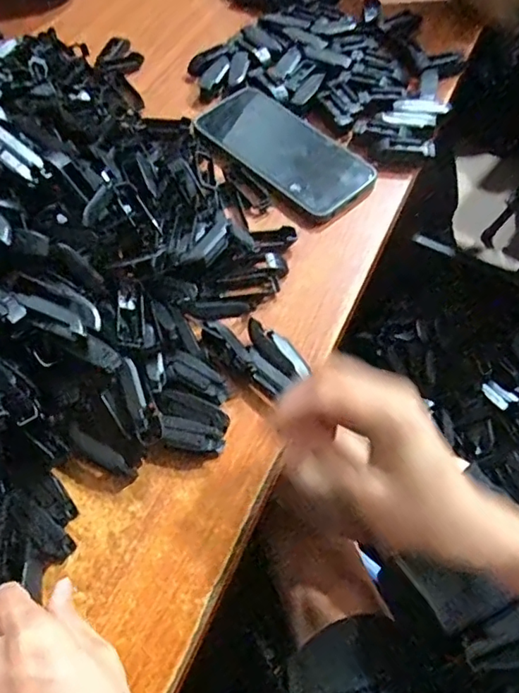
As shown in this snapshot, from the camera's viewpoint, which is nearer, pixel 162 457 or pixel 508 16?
pixel 162 457

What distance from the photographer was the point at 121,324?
0.356 metres

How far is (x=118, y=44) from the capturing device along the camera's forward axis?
0.578 m

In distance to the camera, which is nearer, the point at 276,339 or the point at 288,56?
the point at 276,339

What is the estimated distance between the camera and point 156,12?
2.072 feet

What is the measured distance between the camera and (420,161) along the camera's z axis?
18.93 inches

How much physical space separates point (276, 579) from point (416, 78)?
50.6 cm

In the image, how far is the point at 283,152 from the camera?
0.482 m

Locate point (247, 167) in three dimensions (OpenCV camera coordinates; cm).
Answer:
(-1.1, -15.5, 47.6)

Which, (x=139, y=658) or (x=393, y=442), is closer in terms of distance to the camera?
(x=393, y=442)

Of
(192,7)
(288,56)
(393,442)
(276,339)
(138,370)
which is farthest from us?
(192,7)

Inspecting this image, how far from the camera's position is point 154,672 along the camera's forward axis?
0.945 ft

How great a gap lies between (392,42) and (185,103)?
22.3cm

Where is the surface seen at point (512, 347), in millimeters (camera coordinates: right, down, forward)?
(366, 2, 795)

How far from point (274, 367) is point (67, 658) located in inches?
7.93

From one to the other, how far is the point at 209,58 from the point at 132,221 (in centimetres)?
25.9

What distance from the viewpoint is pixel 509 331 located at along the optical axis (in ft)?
2.619

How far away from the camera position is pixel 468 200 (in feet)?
4.398

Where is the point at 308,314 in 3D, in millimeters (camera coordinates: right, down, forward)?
(37, -24, 411)

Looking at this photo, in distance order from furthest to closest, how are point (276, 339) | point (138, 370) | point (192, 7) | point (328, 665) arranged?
1. point (192, 7)
2. point (328, 665)
3. point (276, 339)
4. point (138, 370)

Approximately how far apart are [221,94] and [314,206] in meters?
0.175

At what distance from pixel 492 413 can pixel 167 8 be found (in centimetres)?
66.0

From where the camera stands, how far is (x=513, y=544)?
10.49 inches
